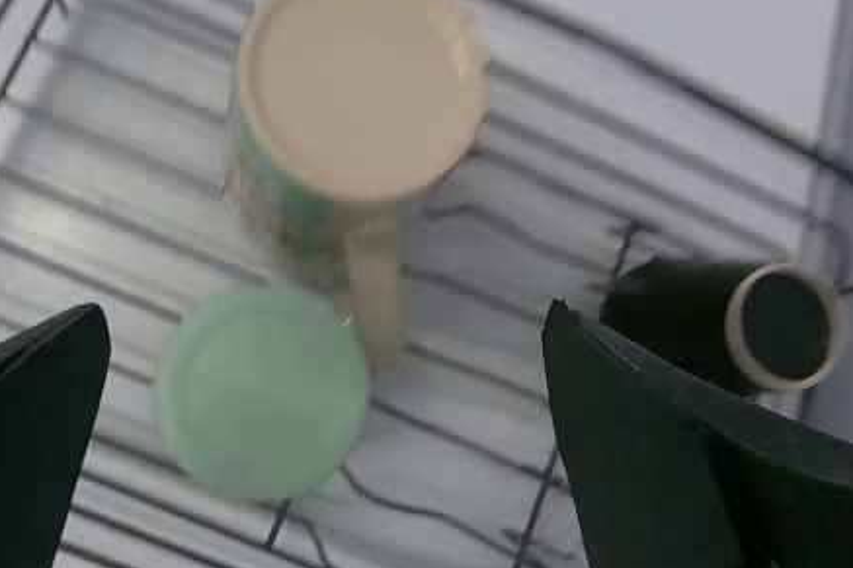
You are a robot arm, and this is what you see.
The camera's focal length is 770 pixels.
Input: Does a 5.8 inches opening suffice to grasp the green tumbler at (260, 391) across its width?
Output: Yes
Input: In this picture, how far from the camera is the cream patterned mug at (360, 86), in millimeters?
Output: About 222 millimeters from the camera.
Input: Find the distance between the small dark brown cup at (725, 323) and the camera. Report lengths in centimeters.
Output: It's 29.4 centimeters away.
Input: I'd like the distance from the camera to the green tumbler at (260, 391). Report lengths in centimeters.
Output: I'd estimate 21.1 centimeters.
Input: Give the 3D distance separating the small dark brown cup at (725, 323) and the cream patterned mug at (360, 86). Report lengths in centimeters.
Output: Just about 17.7 centimeters.
